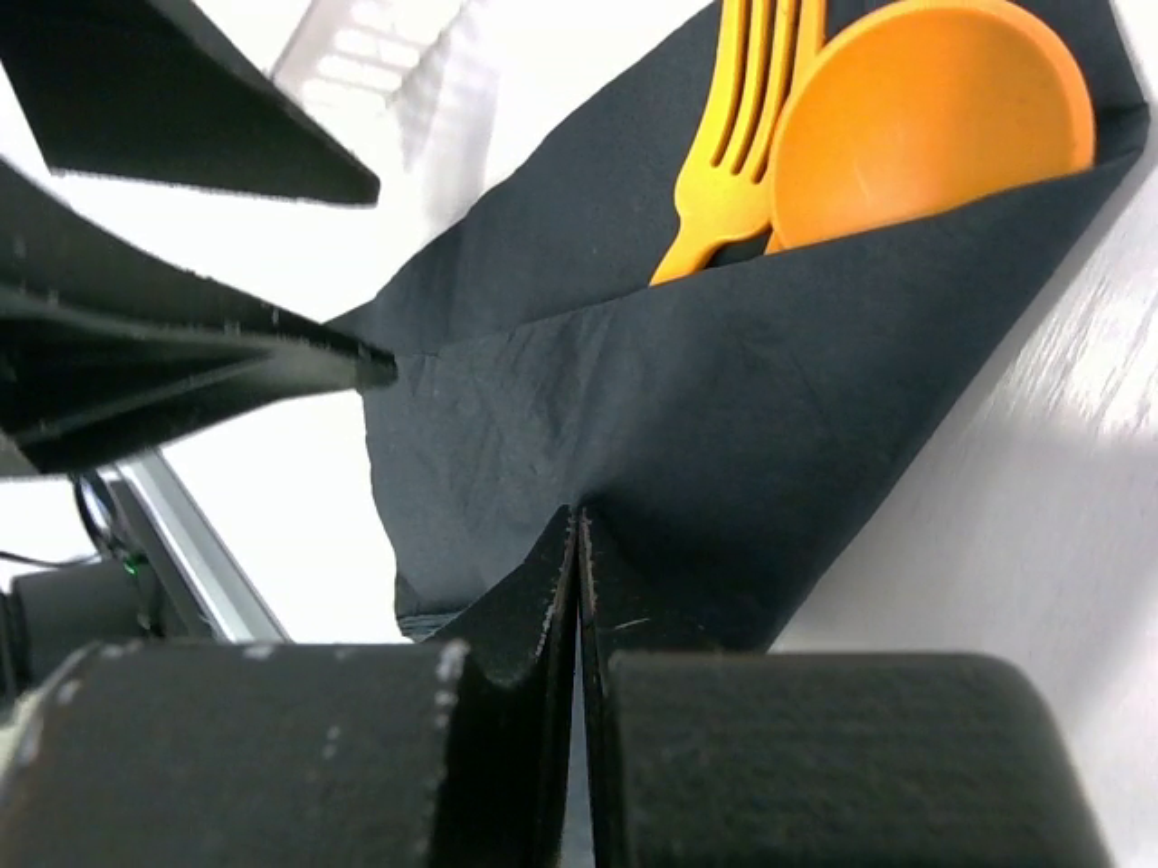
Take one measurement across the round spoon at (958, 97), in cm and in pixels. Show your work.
True span ≈ 4.3 cm
Endpoints: (773, 142), (1079, 69)
Span in the image = √((1079 − 773)² + (142 − 69)²) = 315 px
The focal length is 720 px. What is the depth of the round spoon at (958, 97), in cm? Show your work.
Depth = focal length × true span / span in the image = 720 × 4.3 / 315 = 9.8 cm
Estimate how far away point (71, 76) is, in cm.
15.0
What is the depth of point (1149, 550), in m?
0.098
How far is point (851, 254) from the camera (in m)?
0.115
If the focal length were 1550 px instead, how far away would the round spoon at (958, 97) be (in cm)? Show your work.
Depth = focal length × true span / span in the image = 1550 × 4.3 / 315 = 21.2 cm
